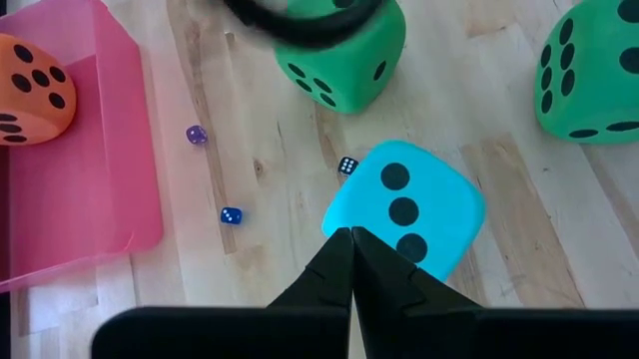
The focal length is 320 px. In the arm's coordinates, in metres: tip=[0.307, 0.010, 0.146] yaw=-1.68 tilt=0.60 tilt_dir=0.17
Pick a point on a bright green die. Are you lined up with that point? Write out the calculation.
Bright green die: at (342, 74)
Spot straight below the gripper: (373, 249)
Offset right in the picture ≈ -0.013 m
Offset up in the picture ≈ 0.114 m
Picture right, in the arm's axes = (cos(yaw), sin(yaw)) = (cos(-1.68), sin(-1.68)) = (-0.109, -0.994)
Picture up, in the arm's axes = (-sin(yaw), cos(yaw)) = (0.994, -0.109)
Move = offset right * picture right + offset up * picture up = -0.013 * (-0.109, -0.994) + 0.114 * (0.994, -0.109) = (0.115, 0.000) m
Target = tip + move = (0.307, 0.010) + (0.115, 0.000) = (0.422, 0.010) m
Distance to move = sqrt(0.115^2 + 0.000^2) = 0.115 m
Lined up (within 0.02 m)? 0.115 >= 0.02, so no
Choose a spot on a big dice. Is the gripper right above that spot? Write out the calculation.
Big dice: at (38, 89)
Spot straight below the gripper: (373, 249)
Offset right in the picture ≈ -0.309 m
Offset up in the picture ≈ 0.151 m
Picture right, in the arm's axes = (cos(yaw), sin(yaw)) = (cos(-1.68), sin(-1.68)) = (-0.109, -0.994)
Picture up, in the arm's axes = (-sin(yaw), cos(yaw)) = (0.994, -0.109)
Move = offset right * picture right + offset up * picture up = -0.309 * (-0.109, -0.994) + 0.151 * (0.994, -0.109) = (0.184, 0.291) m
Target = tip + move = (0.307, 0.010) + (0.184, 0.291) = (0.491, 0.301) m
Distance to move = sqrt(0.184^2 + 0.291^2) = 0.344 m
Lined up (within 0.02 m)? 0.344 >= 0.02, so no
